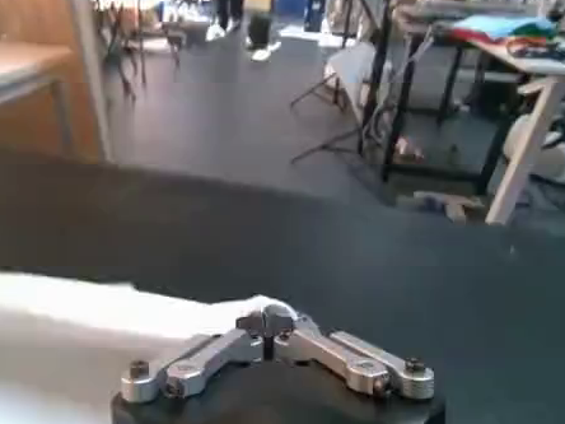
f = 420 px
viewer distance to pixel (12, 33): 1.3 m
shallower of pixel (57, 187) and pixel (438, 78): pixel (57, 187)
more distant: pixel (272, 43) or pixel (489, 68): pixel (272, 43)
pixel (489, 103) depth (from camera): 3.7 m
